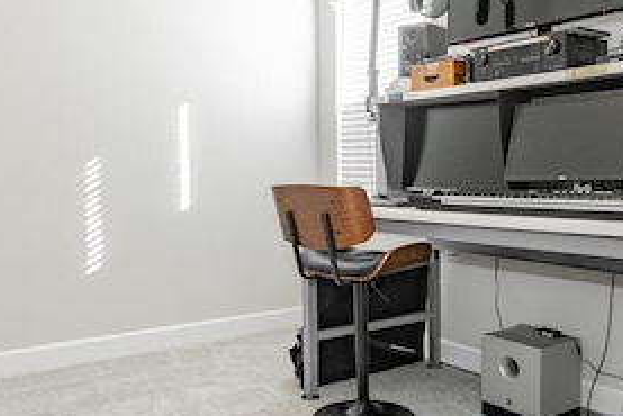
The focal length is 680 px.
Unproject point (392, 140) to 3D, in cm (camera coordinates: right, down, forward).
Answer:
(37, -31, 308)

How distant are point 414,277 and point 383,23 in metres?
1.46

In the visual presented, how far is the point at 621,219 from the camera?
5.71ft

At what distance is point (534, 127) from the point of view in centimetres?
247

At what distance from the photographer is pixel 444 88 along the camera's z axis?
268cm

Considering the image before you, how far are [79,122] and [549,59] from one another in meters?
2.25

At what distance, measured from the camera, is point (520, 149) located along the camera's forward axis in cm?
248

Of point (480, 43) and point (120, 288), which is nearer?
point (480, 43)

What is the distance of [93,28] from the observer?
3387 mm

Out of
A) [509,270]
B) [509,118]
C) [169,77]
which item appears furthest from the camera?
[169,77]

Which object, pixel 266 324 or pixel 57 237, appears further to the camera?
pixel 266 324

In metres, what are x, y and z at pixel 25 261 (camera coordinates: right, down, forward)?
(-1.36, 0.25, 3.26)

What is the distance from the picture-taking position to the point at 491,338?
266cm

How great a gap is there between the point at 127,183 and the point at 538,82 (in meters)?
2.15

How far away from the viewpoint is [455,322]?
3339 mm

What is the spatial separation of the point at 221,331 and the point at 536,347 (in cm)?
189

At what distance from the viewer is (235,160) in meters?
3.88

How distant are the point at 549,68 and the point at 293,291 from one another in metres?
2.28

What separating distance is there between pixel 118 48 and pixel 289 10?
3.63 ft

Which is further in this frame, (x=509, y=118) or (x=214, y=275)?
(x=214, y=275)

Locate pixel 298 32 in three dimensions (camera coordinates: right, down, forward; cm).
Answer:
(-8, -107, 410)

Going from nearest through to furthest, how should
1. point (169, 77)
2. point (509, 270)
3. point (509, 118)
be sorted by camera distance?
point (509, 118) → point (509, 270) → point (169, 77)

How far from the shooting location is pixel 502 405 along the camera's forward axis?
2590 millimetres
